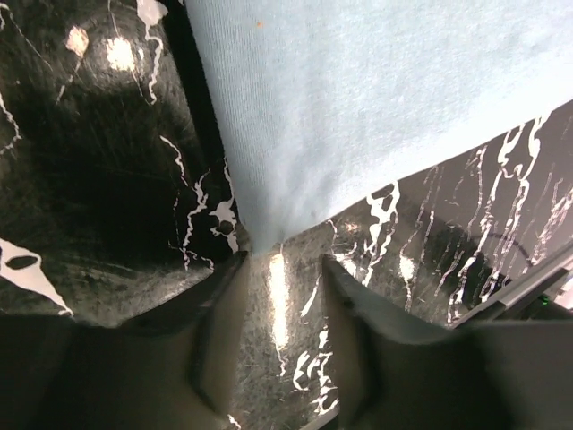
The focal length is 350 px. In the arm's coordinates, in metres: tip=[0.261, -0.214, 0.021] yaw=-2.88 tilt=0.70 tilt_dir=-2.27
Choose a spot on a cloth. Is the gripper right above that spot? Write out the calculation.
Cloth: at (341, 98)
Where the gripper would land: (269, 251)
Offset right in the picture ≈ 0.024 m
Offset up in the picture ≈ 0.066 m
Picture right, in the arm's axes = (cos(yaw), sin(yaw)) = (cos(-2.88), sin(-2.88)) = (-0.966, -0.259)
Picture up, in the arm's axes = (-sin(yaw), cos(yaw)) = (0.259, -0.966)
Move = offset right × picture right + offset up × picture up = 0.024 × (-0.966, -0.259) + 0.066 × (0.259, -0.966) = (-0.006, -0.070) m
New position = tip + move = (0.261, -0.214) + (-0.006, -0.070) = (0.255, -0.284) m
Length of the move = √((-0.006)² + (-0.070)²) = 0.070 m
Lined up (within 0.02 m)? 0.070 ≥ 0.02, so no
